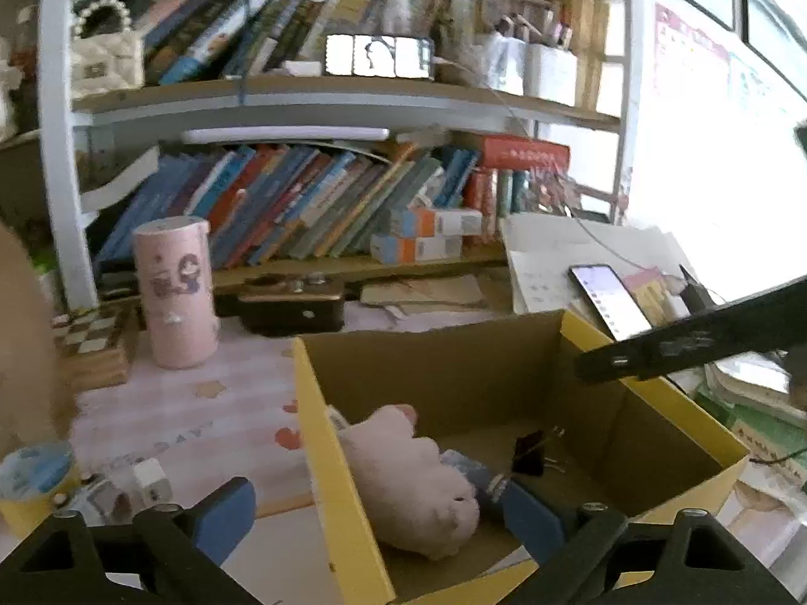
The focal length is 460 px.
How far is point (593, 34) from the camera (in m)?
0.64
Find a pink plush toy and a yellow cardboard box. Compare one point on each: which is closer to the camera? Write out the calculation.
Pink plush toy: pixel (418, 504), depth ≈ 27.3 cm
Yellow cardboard box: pixel (638, 448), depth ≈ 30.7 cm
Depths: 27.3 < 30.7
Answer: pink plush toy
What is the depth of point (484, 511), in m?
0.32
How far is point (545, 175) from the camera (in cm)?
75.4
